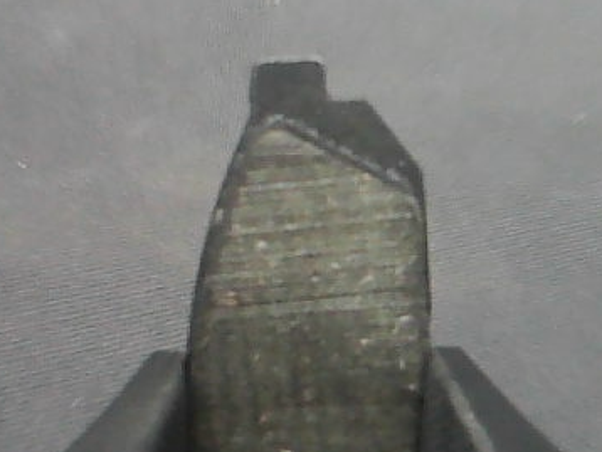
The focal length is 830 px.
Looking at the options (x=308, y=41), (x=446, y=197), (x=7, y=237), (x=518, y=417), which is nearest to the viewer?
(x=518, y=417)

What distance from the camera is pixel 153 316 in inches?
13.88

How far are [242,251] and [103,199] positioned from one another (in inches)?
10.51

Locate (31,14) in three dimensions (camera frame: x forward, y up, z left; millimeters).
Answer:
(410, 105, 134)

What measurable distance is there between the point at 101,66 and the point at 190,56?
4.4 cm

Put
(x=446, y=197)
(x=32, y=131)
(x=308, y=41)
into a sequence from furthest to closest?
1. (x=308, y=41)
2. (x=446, y=197)
3. (x=32, y=131)

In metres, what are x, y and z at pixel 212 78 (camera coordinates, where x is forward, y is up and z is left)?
(0.415, 0.074, 0.045)

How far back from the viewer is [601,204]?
1.401 feet

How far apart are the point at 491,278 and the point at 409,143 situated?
0.263ft

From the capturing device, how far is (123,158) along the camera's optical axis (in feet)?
1.258

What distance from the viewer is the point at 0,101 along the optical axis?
0.385 m

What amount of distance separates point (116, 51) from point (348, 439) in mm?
331

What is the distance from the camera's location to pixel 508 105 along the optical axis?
0.445 m

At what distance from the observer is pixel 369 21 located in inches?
17.85

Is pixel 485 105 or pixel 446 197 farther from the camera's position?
pixel 485 105

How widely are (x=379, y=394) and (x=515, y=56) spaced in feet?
1.259

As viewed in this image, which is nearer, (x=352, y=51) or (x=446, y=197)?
(x=446, y=197)

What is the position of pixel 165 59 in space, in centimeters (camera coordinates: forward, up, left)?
(41.4, 8.4, 6.8)

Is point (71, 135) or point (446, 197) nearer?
point (71, 135)

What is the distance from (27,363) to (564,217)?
26.3 cm

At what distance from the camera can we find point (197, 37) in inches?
16.70

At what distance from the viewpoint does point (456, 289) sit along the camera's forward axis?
38.7 centimetres

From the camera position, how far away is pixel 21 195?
14.37 inches
